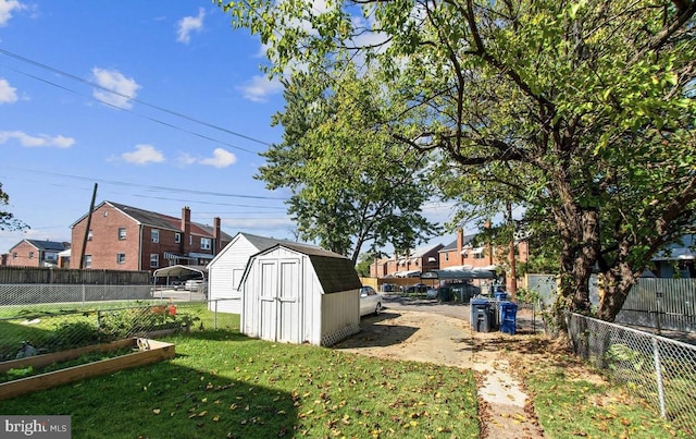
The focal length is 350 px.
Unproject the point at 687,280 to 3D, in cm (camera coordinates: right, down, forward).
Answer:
(1340, 240, 1385)

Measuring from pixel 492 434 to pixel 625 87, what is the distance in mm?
4917

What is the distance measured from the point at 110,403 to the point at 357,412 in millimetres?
3870

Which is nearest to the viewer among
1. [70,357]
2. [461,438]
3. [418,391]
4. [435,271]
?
[461,438]

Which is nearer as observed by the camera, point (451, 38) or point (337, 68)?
point (451, 38)

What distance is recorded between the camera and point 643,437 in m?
4.49

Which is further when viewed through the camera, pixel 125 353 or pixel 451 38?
pixel 125 353

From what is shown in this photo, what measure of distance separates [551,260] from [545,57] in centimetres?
1051

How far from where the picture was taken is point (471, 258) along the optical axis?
147ft

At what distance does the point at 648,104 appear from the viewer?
416 centimetres

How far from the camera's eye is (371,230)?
2800cm

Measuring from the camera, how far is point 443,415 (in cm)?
521

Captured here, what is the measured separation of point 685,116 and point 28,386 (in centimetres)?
1245

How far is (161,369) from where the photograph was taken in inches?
292

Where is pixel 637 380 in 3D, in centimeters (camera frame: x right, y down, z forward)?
(493, 274, 597)

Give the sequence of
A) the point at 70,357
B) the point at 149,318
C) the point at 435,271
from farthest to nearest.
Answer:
the point at 435,271 > the point at 149,318 > the point at 70,357

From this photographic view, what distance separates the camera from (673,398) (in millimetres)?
5301

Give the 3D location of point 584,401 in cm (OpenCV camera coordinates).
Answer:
(385, 296, 572)

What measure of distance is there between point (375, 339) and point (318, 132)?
7035 mm

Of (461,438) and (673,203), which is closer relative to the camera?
(461,438)

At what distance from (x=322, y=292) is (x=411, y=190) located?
16.8 metres

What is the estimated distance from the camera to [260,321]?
11336 mm

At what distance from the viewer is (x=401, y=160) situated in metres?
9.52
